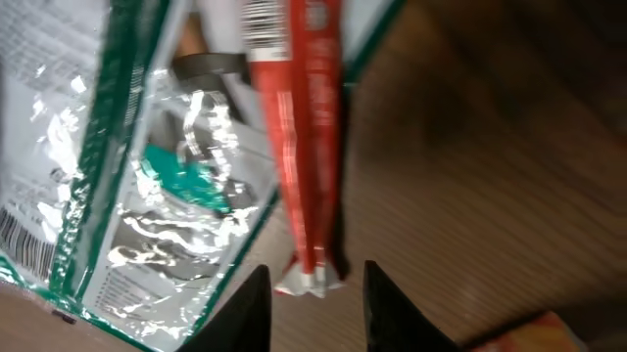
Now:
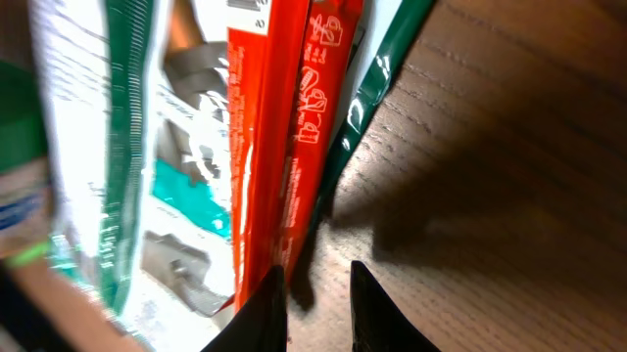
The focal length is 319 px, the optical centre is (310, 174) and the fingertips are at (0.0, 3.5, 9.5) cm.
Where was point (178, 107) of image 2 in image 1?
[181, 101]
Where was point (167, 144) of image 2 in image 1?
[162, 131]
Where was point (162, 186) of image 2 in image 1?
[151, 169]
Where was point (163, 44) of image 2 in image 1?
[171, 49]
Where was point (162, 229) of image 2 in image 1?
[142, 207]
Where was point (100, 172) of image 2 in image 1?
[72, 155]
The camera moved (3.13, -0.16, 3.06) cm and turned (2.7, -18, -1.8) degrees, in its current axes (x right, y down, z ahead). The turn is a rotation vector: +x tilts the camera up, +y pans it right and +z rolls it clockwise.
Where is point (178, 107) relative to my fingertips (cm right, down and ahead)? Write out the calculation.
Match in image 1: (181, 101)
Lens distortion: small
Without the rotation = (181, 101) rotated by (-2.7, 18, 1.8) degrees = (290, 119)
Parallax in x = 290 - 178 = 112 px
Pixels from centre = 290 - 310 = -20 px
Depth = (focal length * move right - pixels from centre * move ahead) / parallax = (319 * 3.13 - (-20) * 3.06) / 112 = (998.47 - (-61.2)) / 112 = 1059.67 / 112 = 9.5 cm
Right of the camera = (x - centre x) * depth / focal length = (178 - 310) * 9.5 / 319 = -3.9 cm
Down from the camera = (y - centre y) * depth / focal length = (107 - 174) * 9.5 / 319 = -2.0 cm
From the fingertips = (right, down, depth) - fingertips = (-3.9, -2.0, 9.5) - (0.0, 3.5, 9.5) = (-3.9, -5.5, 0.0) cm
Between the fingers? no
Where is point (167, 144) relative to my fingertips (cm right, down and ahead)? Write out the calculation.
Match in image 1: (162, 131)
Lens distortion: small
Without the rotation = (162, 131) rotated by (-2.7, 18, 1.8) degrees = (273, 147)
Parallax in x = 273 - 167 = 106 px
Pixels from centre = 273 - 310 = -37 px
Depth = (focal length * move right - pixels from centre * move ahead) / parallax = (319 * 3.13 - (-37) * 3.06) / 106 = (998.47 - (-113.22)) / 106 = 1111.69 / 106 = 10.5 cm
Right of the camera = (x - centre x) * depth / focal length = (167 - 310) * 10.5 / 319 = -4.7 cm
Down from the camera = (y - centre y) * depth / focal length = (144 - 174) * 10.5 / 319 = -1.0 cm
From the fingertips = (right, down, depth) - fingertips = (-4.7, -1.0, 10.5) - (0.0, 3.5, 9.5) = (-4.7, -4.5, 1.0) cm
Between the fingers? no
